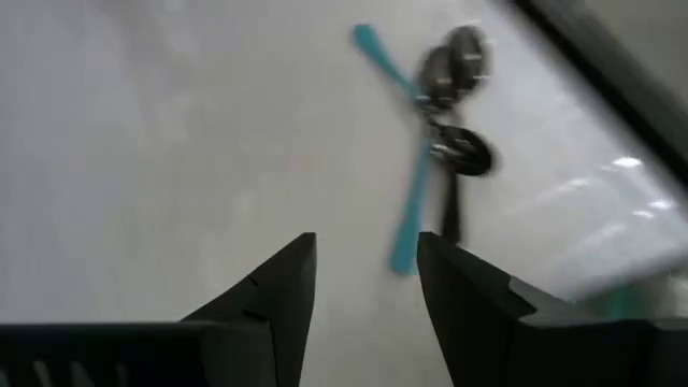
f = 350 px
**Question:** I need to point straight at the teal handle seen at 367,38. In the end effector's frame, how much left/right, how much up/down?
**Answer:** right by 0.3 inches and up by 2.9 inches

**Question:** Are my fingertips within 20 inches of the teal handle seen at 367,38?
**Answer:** yes

